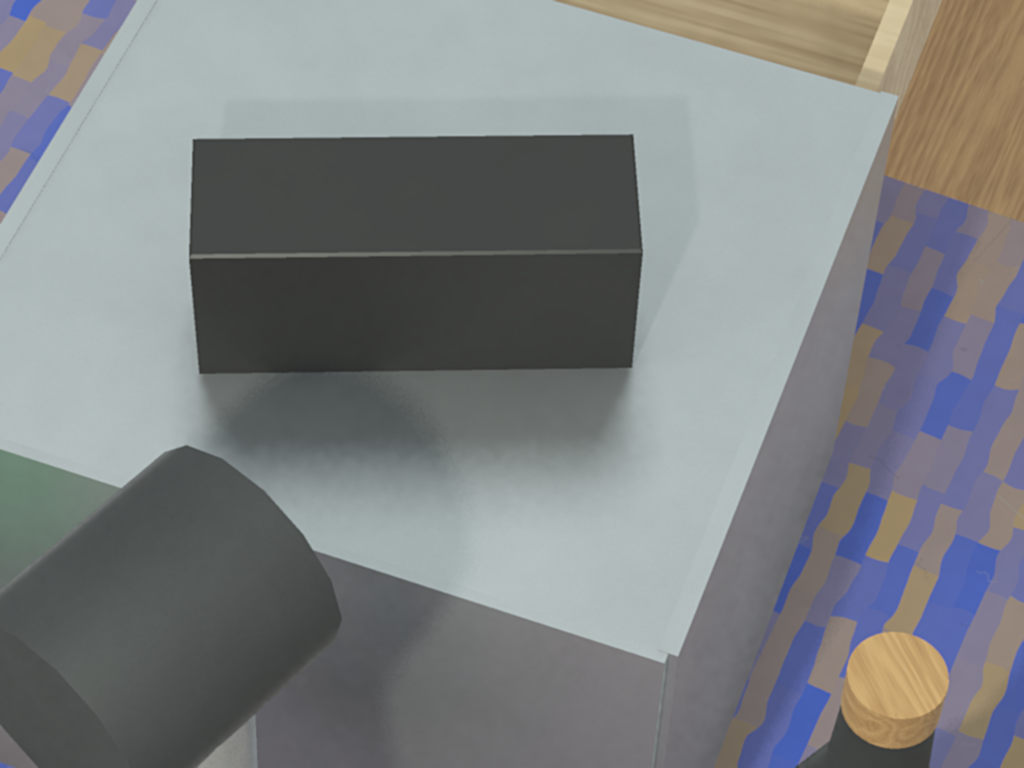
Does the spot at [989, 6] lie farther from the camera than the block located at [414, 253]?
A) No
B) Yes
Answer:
B
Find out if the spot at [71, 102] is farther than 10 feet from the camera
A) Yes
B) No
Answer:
B
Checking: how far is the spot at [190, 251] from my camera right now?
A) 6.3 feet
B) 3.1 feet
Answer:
B
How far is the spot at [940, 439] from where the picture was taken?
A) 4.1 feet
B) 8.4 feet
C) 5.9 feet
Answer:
A
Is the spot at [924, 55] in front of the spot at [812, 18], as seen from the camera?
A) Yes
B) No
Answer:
B
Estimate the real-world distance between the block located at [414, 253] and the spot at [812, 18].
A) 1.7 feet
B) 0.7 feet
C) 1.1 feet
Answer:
C
